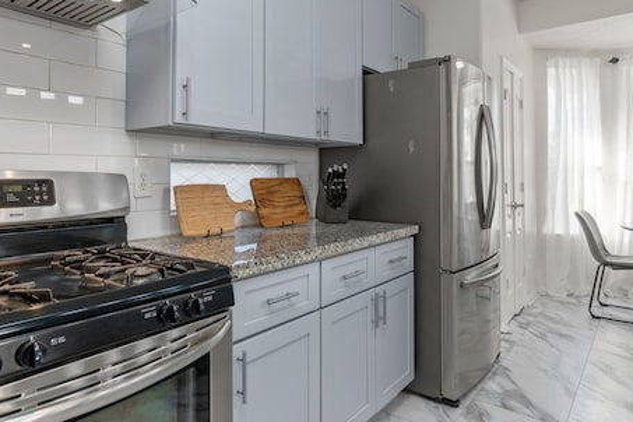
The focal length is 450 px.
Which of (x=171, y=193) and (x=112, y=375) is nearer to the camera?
(x=112, y=375)

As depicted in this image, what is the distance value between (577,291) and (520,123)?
176cm

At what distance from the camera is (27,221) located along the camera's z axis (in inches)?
52.2

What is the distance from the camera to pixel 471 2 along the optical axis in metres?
3.03

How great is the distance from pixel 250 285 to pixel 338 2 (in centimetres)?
163

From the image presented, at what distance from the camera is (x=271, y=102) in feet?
6.31

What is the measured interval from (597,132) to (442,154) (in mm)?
3082

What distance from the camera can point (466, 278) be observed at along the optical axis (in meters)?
2.39

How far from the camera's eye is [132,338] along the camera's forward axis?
100 cm

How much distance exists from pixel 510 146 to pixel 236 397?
3.21 m

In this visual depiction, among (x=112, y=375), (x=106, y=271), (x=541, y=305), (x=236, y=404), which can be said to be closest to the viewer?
(x=112, y=375)

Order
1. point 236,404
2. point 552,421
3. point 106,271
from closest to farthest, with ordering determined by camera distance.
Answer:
point 106,271 → point 236,404 → point 552,421

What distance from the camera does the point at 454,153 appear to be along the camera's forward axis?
89.9 inches

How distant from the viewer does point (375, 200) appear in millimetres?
2539

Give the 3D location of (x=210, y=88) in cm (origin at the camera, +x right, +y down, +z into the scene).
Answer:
(-40, -46, 164)

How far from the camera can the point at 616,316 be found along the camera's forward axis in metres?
3.90

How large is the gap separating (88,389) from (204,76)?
110cm

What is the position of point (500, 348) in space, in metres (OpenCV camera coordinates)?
(1.21, 0.90, 3.14)

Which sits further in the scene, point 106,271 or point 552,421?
point 552,421

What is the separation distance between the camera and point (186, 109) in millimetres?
1548

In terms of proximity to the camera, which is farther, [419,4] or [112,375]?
[419,4]

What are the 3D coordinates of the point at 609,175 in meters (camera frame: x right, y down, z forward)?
(2.83, -0.36, 4.55)

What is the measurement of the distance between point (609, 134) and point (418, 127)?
10.4 feet
